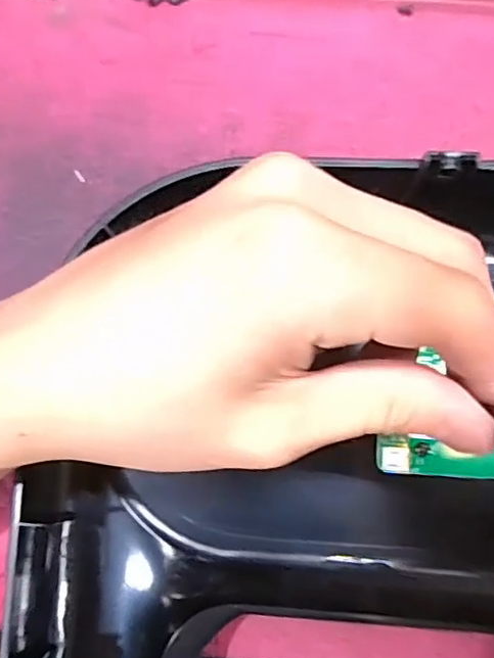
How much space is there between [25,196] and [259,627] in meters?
0.184

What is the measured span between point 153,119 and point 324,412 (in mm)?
151

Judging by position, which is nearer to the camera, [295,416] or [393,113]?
[295,416]

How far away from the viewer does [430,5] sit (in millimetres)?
261

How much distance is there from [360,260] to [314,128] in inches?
5.44

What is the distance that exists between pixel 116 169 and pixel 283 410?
5.61 inches

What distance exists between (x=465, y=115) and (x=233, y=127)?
8.6 centimetres

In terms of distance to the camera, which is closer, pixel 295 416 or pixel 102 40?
pixel 295 416

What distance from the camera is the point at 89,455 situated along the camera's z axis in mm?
150

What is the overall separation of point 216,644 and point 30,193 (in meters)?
0.183

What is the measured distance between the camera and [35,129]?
25.3cm

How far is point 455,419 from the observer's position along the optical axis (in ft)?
0.508

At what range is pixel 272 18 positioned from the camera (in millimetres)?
262

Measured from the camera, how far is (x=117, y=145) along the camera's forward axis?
9.90 inches

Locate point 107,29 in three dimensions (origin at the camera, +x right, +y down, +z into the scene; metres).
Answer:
(-0.057, -0.118, 0.264)

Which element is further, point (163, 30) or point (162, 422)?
point (163, 30)

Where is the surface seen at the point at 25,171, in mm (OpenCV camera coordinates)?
(-87, -61, 249)

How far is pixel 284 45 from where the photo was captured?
26.1 centimetres

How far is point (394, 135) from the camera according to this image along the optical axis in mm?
253

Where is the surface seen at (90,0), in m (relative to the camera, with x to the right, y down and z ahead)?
(-0.064, -0.130, 0.266)

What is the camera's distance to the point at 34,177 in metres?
0.249
